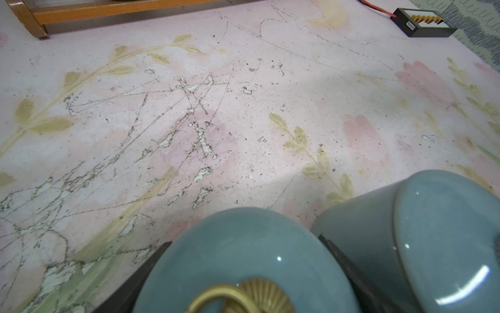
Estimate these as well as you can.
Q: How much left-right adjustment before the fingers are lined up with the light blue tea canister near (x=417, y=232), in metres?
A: Estimate: 0.072 m to the right.
